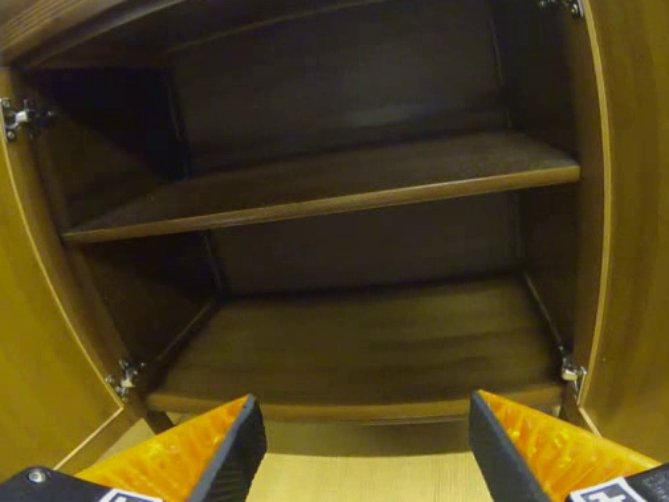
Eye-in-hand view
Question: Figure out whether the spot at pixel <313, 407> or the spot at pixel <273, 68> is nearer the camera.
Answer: spot at pixel <313, 407>

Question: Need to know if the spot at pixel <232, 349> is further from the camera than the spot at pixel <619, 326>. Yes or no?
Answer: Yes

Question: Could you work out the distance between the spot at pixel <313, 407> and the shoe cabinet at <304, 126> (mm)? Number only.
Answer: 452

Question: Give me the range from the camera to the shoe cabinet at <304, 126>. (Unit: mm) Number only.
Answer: 623

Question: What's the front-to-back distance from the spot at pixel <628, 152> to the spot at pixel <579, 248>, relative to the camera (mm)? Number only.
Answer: 120

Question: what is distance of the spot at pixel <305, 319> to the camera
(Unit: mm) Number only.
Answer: 675

